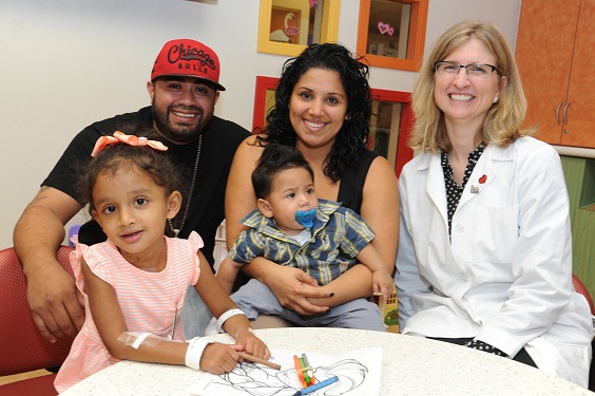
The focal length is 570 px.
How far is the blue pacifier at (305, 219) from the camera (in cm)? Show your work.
Opposite edges: (294, 216), (316, 216)
Actual span ≈ 6.7 cm
Apparent span = 316 - 294 = 22 px
Depth = focal length × actual span / apparent span = 570 × 6.7 / 22 = 173.6 cm
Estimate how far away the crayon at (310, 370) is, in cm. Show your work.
Opposite edges: (305, 353), (311, 384)
Actual span ≈ 5.9 cm
Apparent span = √((311 - 305)² + (384 - 353)²) = 32 px
Depth = focal length × actual span / apparent span = 570 × 5.9 / 32 = 105.1 cm
